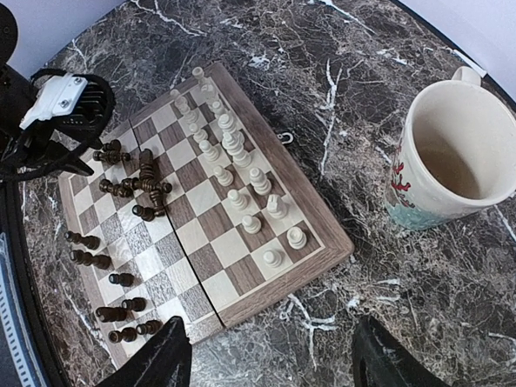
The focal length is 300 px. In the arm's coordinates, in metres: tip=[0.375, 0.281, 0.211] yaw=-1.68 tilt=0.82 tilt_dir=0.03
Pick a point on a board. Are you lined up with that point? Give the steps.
Board: at (200, 270)
Where the gripper would land if lowered vertically: (301, 305)
Offset right in the image ≈ -0.096 m
Offset up in the image ≈ 0.034 m
Image right, in the arm's axes = (cos(yaw), sin(yaw)) = (cos(-1.68), sin(-1.68)) = (-0.109, -0.994)
Image up, in the arm's axes = (-sin(yaw), cos(yaw)) = (0.994, -0.109)
Move = offset right × image right + offset up × image up = -0.096 × (-0.109, -0.994) + 0.034 × (0.994, -0.109) = (0.044, 0.092) m
Target = tip + move = (0.375, 0.281) + (0.044, 0.092) = (0.419, 0.373) m
Length of the move = √(0.044² + 0.092²) = 0.102 m
Lined up (within 0.02 m)? 0.102 ≥ 0.02, so no
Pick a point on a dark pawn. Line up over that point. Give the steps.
Dark pawn: at (124, 280)
Where the gripper would land if lowered vertically: (301, 305)
Offset right in the image ≈ -0.182 m
Offset up in the image ≈ 0.017 m
Image right, in the arm's axes = (cos(yaw), sin(yaw)) = (cos(-1.68), sin(-1.68)) = (-0.109, -0.994)
Image up, in the arm's axes = (-sin(yaw), cos(yaw)) = (0.994, -0.109)
Move = offset right × image right + offset up × image up = -0.182 × (-0.109, -0.994) + 0.017 × (0.994, -0.109) = (0.037, 0.179) m
Target = tip + move = (0.375, 0.281) + (0.037, 0.179) = (0.412, 0.460) m
Length of the move = √(0.037² + 0.179²) = 0.183 m
Lined up already (within 0.02 m)? 0.183 ≥ 0.02, so no
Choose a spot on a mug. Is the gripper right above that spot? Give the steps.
Mug: at (459, 163)
Where the gripper would land if lowered vertically: (301, 305)
Offset right in the image ≈ 0.155 m
Offset up in the image ≈ 0.115 m
Image right, in the arm's axes = (cos(yaw), sin(yaw)) = (cos(-1.68), sin(-1.68)) = (-0.109, -0.994)
Image up, in the arm's axes = (-sin(yaw), cos(yaw)) = (0.994, -0.109)
Move = offset right × image right + offset up × image up = 0.155 × (-0.109, -0.994) + 0.115 × (0.994, -0.109) = (0.097, -0.167) m
Target = tip + move = (0.375, 0.281) + (0.097, -0.167) = (0.472, 0.114) m
Length of the move = √(0.097² + (-0.167)²) = 0.193 m
Lined up (within 0.02 m)? 0.193 ≥ 0.02, so no
